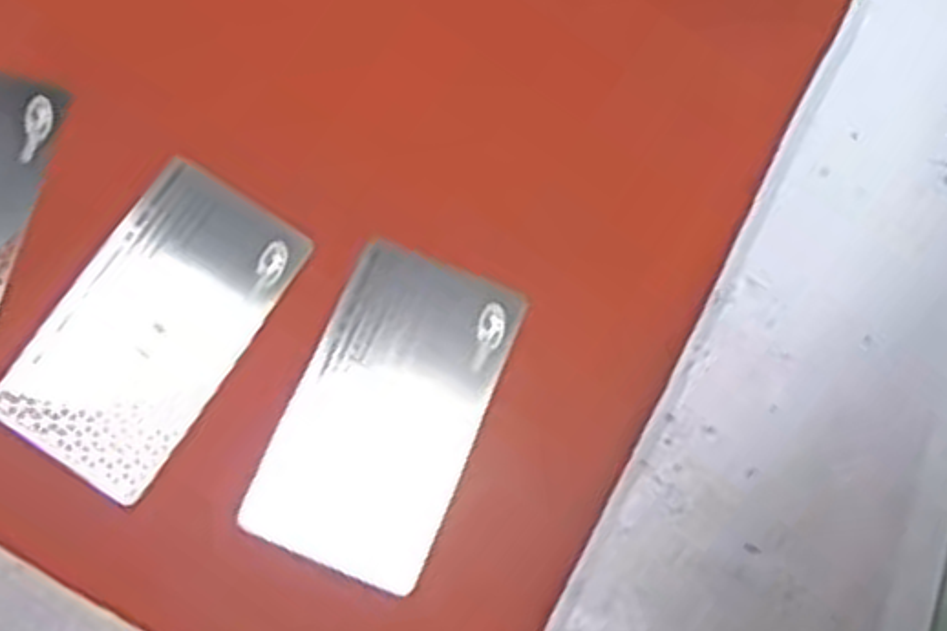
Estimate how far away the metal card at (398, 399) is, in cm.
37.0
